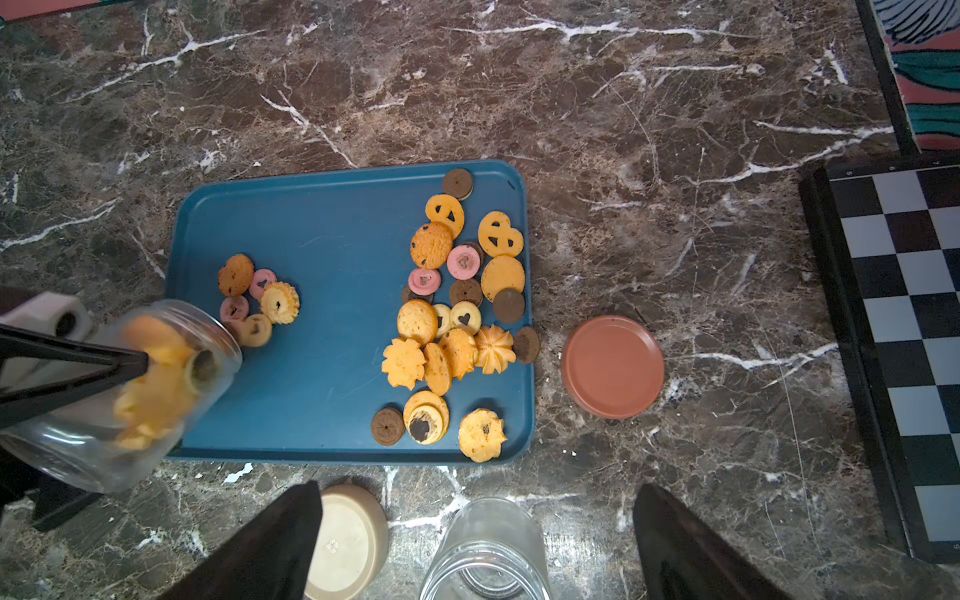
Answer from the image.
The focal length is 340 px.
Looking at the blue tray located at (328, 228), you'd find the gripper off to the right in this shot.
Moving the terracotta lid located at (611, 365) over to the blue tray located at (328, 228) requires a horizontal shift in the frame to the left.
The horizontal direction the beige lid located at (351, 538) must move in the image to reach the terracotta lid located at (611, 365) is right.
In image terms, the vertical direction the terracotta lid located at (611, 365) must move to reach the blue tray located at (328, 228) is up.
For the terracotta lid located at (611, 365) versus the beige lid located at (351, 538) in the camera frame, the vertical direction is up.
